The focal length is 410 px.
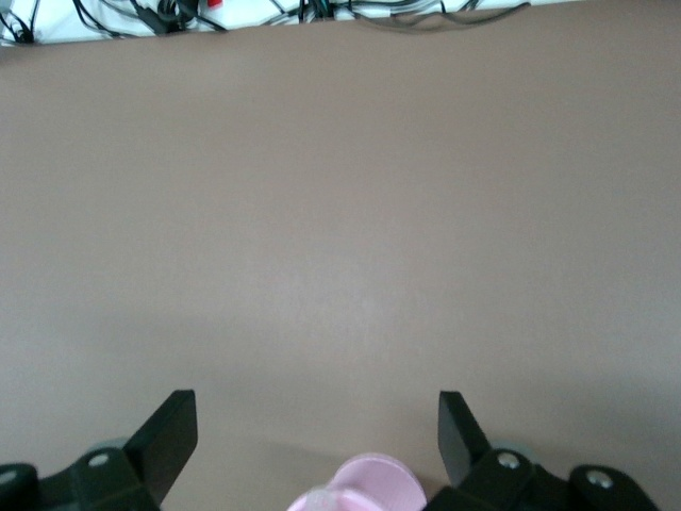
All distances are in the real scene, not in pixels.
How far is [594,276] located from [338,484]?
0.242 metres

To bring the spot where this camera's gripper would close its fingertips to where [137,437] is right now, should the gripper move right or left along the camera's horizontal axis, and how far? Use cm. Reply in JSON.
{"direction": "left", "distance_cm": 4.8}

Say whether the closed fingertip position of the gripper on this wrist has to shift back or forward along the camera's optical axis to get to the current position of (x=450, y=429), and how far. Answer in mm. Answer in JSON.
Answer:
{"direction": "back", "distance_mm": 32}

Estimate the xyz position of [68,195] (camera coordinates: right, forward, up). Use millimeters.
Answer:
(-336, 500, 79)

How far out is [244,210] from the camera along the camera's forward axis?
420 mm

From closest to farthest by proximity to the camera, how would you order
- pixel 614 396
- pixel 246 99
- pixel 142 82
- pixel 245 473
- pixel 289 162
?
pixel 614 396
pixel 245 473
pixel 289 162
pixel 246 99
pixel 142 82

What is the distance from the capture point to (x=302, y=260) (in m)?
0.390

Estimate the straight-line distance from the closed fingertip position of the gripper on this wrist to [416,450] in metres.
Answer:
0.198

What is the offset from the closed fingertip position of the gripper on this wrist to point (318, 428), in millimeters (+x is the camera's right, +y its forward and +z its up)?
(-11, 190, -83)

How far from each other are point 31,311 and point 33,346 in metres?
0.042

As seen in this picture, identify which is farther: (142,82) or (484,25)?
(142,82)

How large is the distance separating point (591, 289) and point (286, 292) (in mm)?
254

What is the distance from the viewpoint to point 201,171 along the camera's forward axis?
0.446 m

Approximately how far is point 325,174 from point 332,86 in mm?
95

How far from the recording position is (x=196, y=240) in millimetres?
431

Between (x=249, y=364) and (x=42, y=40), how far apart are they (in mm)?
556

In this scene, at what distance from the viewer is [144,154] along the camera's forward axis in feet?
1.563

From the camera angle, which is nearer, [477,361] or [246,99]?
[477,361]

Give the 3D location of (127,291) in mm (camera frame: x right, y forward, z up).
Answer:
(-234, 444, -34)

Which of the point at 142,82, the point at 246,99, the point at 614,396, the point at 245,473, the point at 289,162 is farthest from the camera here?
the point at 142,82

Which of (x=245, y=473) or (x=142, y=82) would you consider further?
(x=142, y=82)

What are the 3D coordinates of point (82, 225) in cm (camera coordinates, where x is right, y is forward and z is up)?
(-30.9, 48.3, 4.1)

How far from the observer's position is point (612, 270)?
12.28 inches

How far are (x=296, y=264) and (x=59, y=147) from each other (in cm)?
37.6

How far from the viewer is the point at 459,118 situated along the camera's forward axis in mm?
372

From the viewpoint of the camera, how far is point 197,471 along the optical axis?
0.379 m

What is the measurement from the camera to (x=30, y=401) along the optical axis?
452 mm
